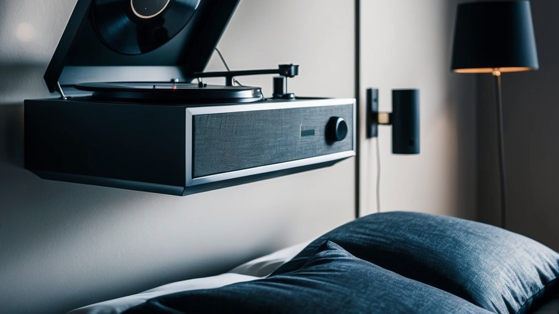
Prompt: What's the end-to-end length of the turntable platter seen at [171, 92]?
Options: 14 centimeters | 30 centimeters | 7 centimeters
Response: 30 centimeters

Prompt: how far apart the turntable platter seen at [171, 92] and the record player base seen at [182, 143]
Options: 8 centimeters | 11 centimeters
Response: 11 centimeters

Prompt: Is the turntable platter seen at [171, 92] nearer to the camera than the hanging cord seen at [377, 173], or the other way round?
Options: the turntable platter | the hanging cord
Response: the turntable platter

